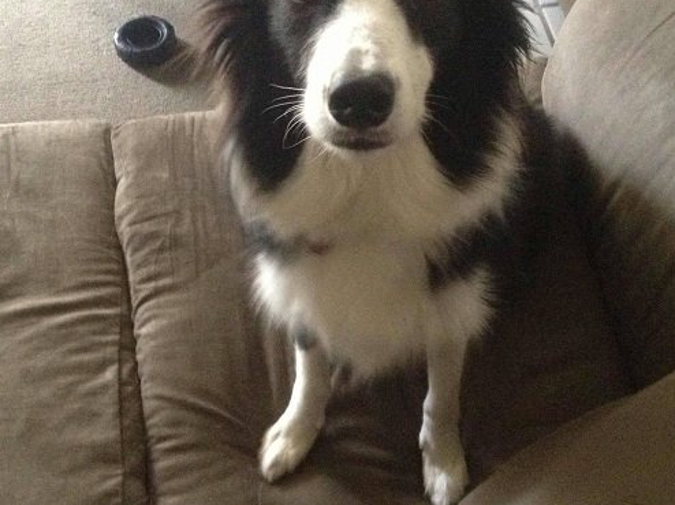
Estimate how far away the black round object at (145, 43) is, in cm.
253.7
